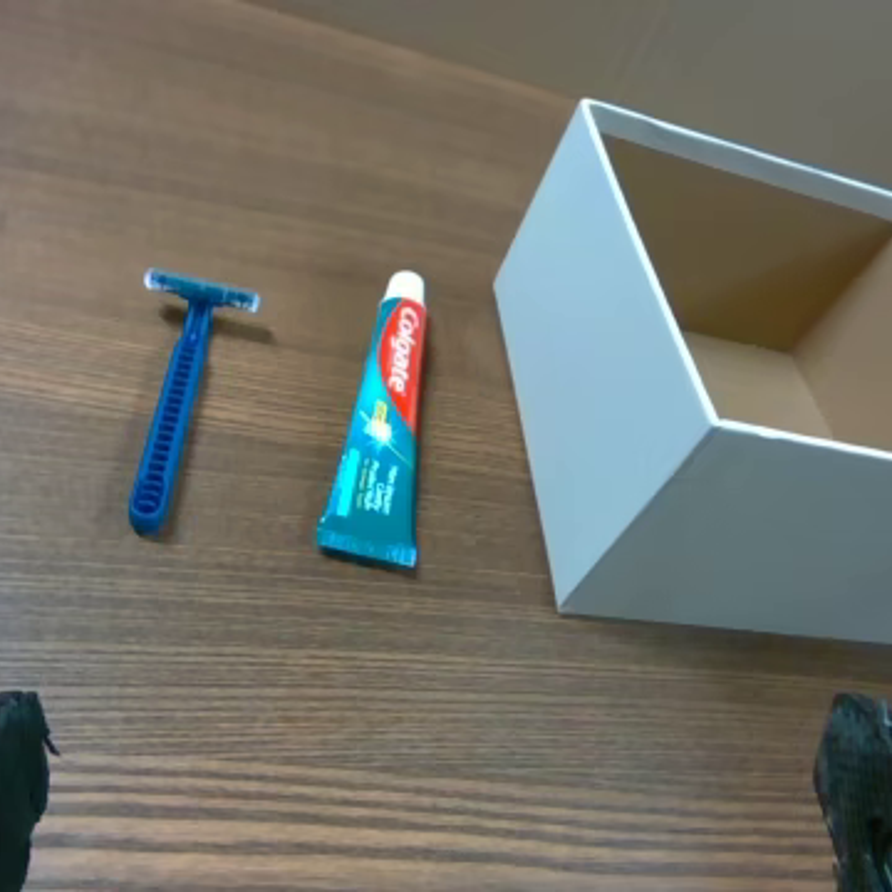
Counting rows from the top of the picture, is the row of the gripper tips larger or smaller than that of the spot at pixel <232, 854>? Smaller.
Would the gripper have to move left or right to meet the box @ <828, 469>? Right.
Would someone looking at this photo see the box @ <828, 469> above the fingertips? Yep.
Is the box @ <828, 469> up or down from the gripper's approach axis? Down.
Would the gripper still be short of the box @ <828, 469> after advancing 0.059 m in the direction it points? Yep.
